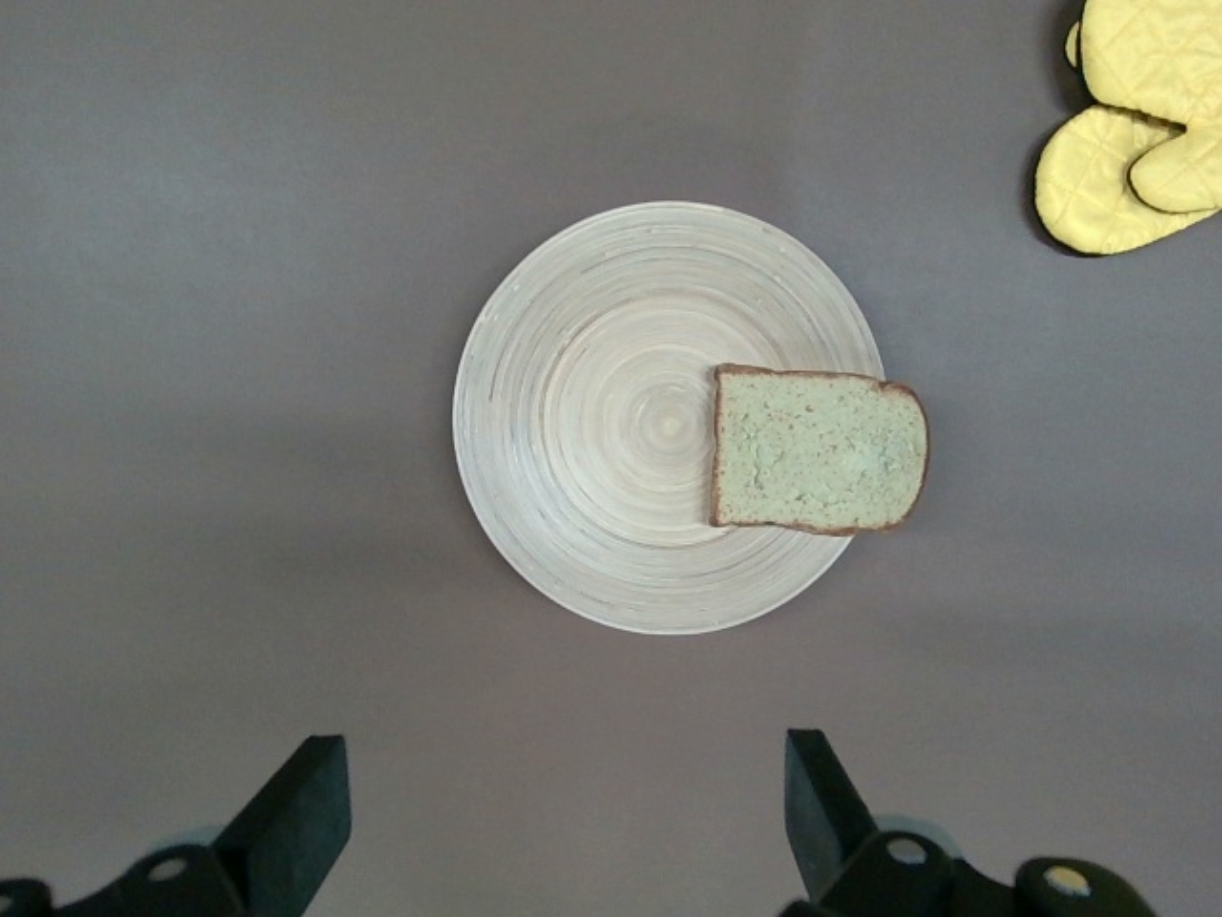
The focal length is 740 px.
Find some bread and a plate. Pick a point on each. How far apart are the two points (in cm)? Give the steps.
Bread: at (821, 453), depth ≈ 49.9 cm
Plate: at (583, 392), depth ≈ 53.6 cm
Gap in the image plane ≈ 16.9 cm
Depth gap = 53.6 - 49.9 = 3.7 cm
Straight-line distance = √(gap in the image plane² + depth gap²) = √(16.9² + 3.7²) = 17.3 cm
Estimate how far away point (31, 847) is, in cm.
60.9
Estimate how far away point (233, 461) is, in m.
0.556
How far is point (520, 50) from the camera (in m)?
0.508
